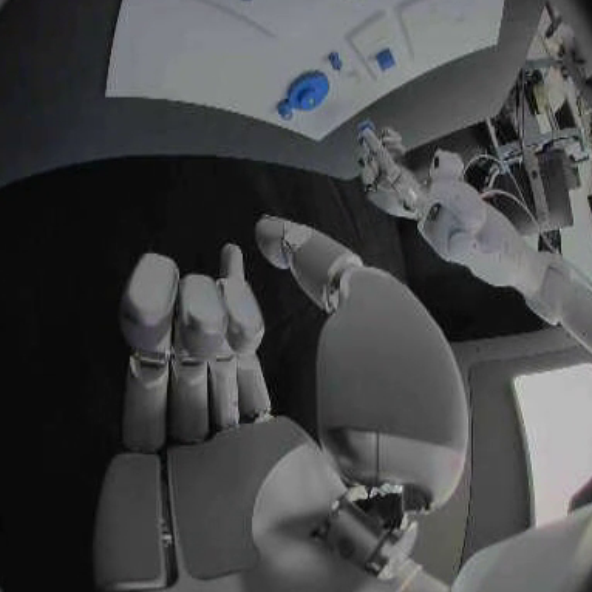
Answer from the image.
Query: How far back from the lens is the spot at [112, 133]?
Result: about 15.7 cm
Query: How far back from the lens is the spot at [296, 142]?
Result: about 40.4 cm
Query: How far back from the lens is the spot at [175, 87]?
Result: about 15.7 cm
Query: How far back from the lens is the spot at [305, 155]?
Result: about 47.9 cm
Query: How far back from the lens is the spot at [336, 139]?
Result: about 44.4 cm
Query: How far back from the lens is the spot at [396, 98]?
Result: about 31.8 cm
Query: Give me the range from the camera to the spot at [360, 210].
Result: about 170.7 cm
